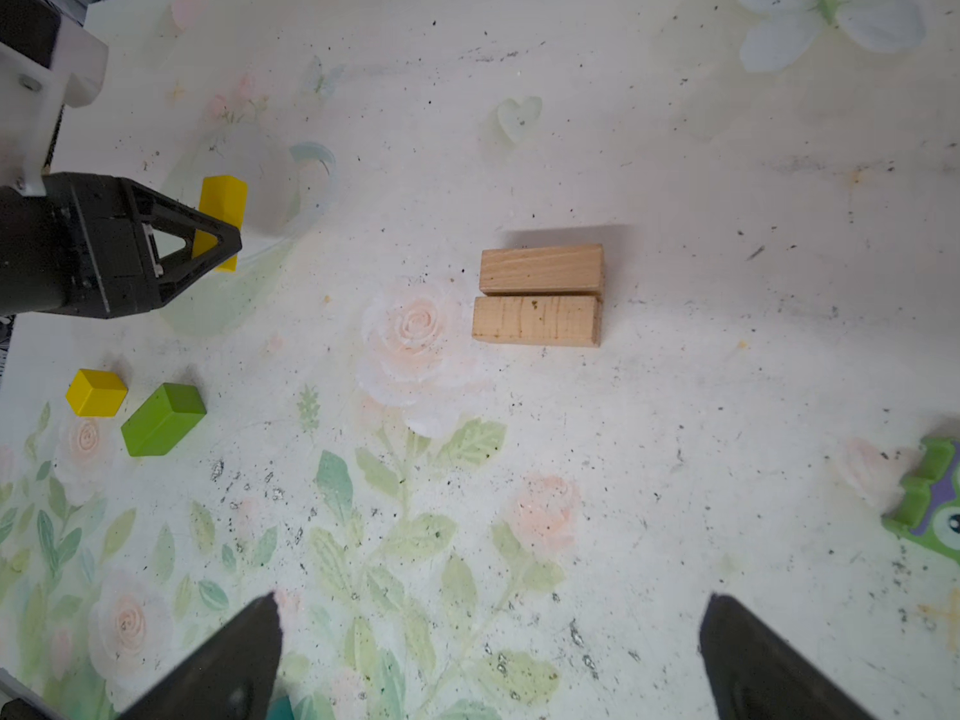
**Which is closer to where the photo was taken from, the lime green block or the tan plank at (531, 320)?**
tan plank

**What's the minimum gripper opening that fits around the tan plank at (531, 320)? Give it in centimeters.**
2.8

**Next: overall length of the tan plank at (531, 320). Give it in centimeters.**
7.7

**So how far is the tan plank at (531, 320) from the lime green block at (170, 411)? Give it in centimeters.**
31.0

